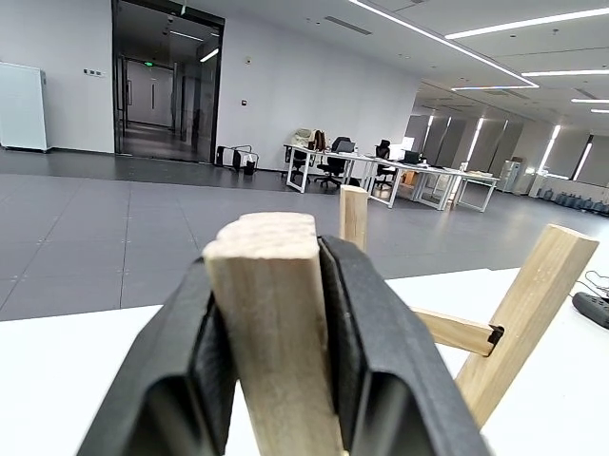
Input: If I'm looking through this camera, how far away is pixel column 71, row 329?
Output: Approx. 33.7 cm.
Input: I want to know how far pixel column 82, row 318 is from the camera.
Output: Approx. 35.6 cm.
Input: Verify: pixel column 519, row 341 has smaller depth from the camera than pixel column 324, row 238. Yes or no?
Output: No.
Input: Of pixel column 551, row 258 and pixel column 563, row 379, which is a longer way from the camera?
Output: Pixel column 563, row 379.
